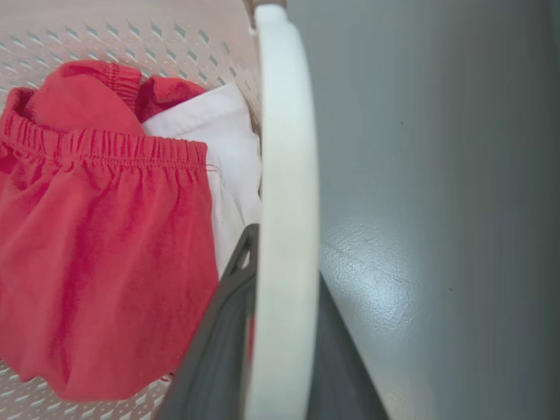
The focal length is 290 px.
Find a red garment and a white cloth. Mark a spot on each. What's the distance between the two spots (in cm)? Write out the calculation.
Red garment: pixel (72, 280), depth ≈ 12.8 cm
White cloth: pixel (209, 120), depth ≈ 15.8 cm
Offset across the image ≈ 10.0 cm
Depth offset = 15.8 - 12.8 = 3.0 cm
Total distance = √(offset across the image² + depth offset²) = √(10.0² + 3.0²) = 10.4 cm
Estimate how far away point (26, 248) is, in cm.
13.5
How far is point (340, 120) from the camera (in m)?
0.206
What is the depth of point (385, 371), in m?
0.173
